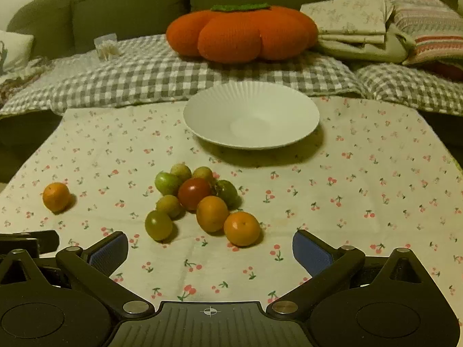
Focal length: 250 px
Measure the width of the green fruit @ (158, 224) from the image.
Approximately 0.029m.
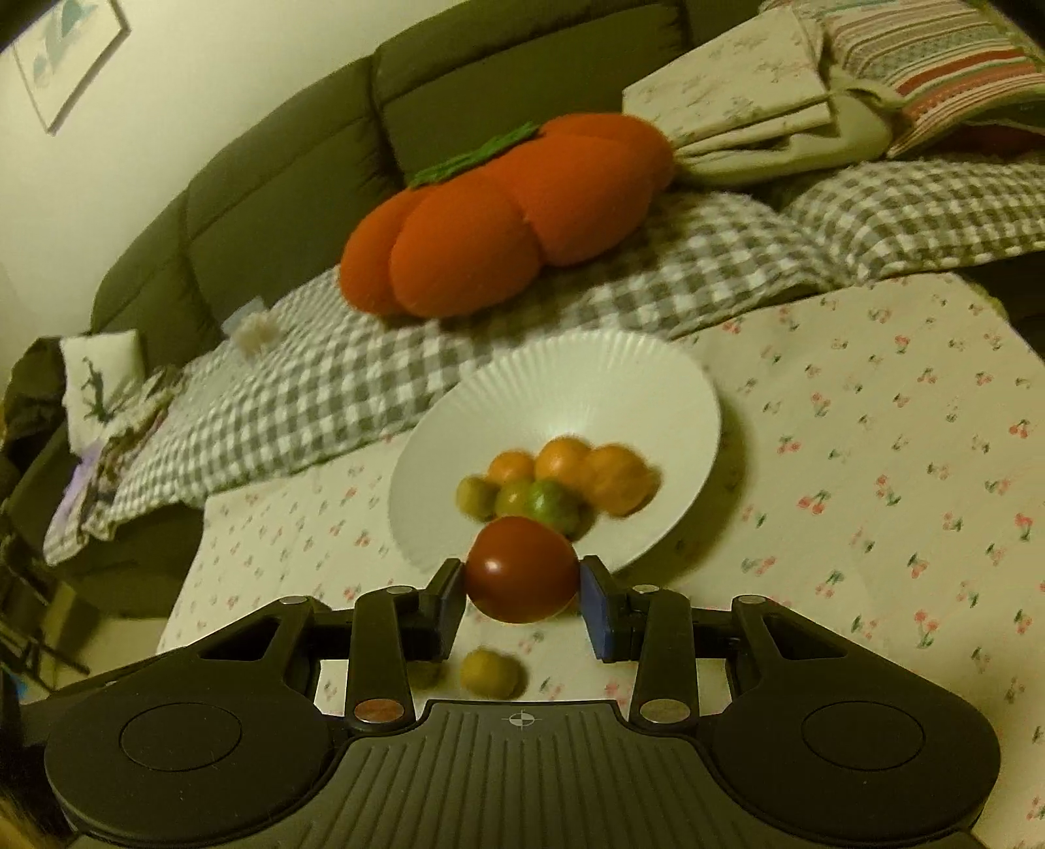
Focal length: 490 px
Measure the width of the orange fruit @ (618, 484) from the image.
Approximately 0.038m.
